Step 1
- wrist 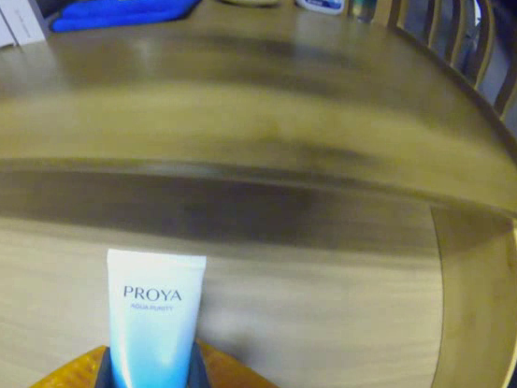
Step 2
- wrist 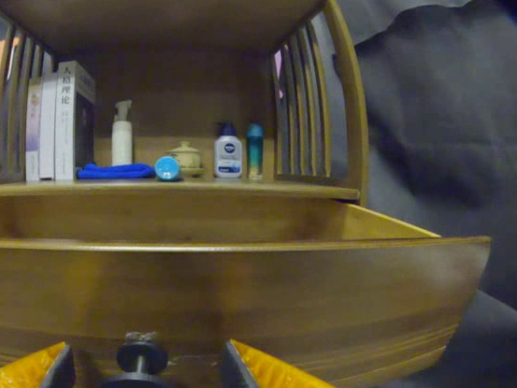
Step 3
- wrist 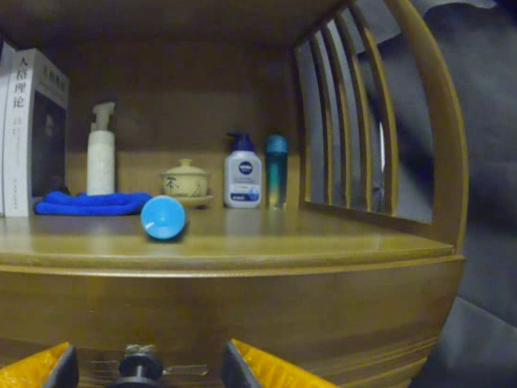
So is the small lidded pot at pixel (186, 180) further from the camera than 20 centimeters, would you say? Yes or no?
Yes.
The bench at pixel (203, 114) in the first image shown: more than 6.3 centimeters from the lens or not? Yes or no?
Yes.
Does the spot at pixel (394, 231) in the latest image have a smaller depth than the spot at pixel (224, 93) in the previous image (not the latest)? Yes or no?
Yes.
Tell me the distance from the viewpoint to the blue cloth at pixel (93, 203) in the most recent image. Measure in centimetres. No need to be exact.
34 centimeters.
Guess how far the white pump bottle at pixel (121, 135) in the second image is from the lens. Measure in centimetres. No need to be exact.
57 centimeters.
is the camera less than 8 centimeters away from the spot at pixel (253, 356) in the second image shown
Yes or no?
No.
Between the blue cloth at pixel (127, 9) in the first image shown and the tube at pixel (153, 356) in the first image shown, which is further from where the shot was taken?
The blue cloth.
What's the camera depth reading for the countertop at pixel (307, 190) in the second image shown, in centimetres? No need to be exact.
37 centimeters.
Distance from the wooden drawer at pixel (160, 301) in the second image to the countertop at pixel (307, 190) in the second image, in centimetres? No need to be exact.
28 centimeters.
